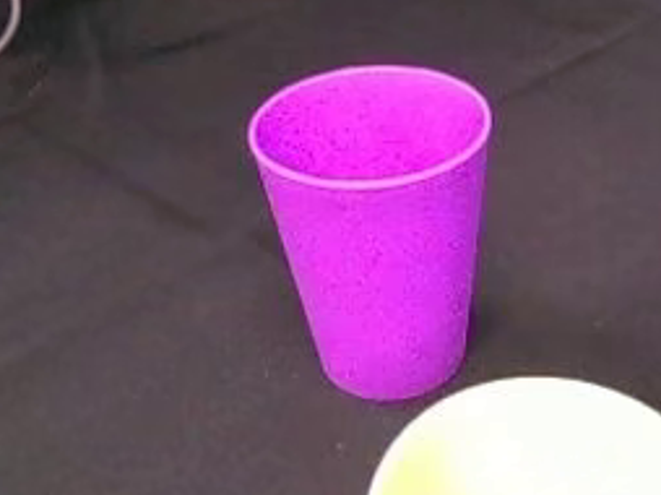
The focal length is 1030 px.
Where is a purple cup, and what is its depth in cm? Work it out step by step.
Pixel: (370, 155)
Opposite edges: (351, 69), (450, 374)
Size in the image = √((450 − 351)² + (374 − 69)²) = 321 px
Real size ≈ 9.3 cm
Distance = focal length × real size / size in the image = 1030 × 9.3 / 321 = 29.8 cm
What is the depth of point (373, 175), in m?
0.307
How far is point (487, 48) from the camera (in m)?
0.491
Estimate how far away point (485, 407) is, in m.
0.167
